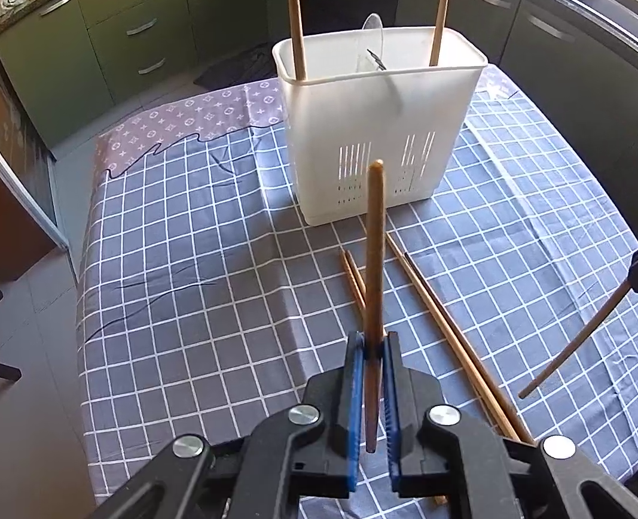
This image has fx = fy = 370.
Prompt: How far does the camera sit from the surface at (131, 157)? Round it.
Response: Looks like 40 centimeters.

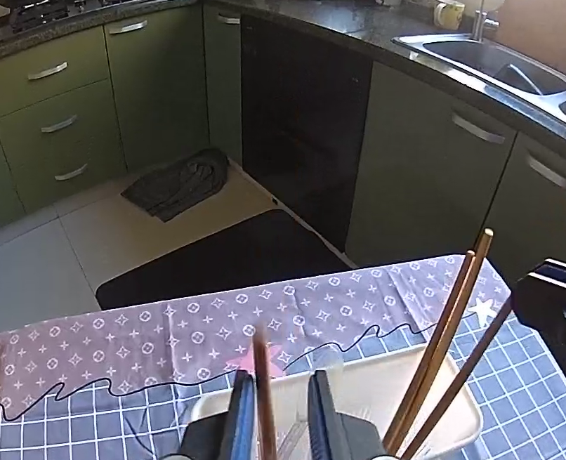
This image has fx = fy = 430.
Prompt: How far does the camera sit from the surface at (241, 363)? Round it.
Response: Looks like 39 centimeters.

